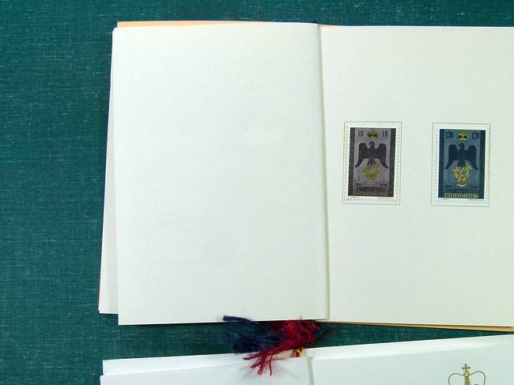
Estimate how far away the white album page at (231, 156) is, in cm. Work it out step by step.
Edges: (218, 23), (218, 321)
Real span ≈ 14.9 cm
Span in the image = 321 − 23 = 298 px
Focal length ≈ 580 px
Depth = focal length × real span / span in the image = 580 × 14.9 / 298 = 29.0 cm
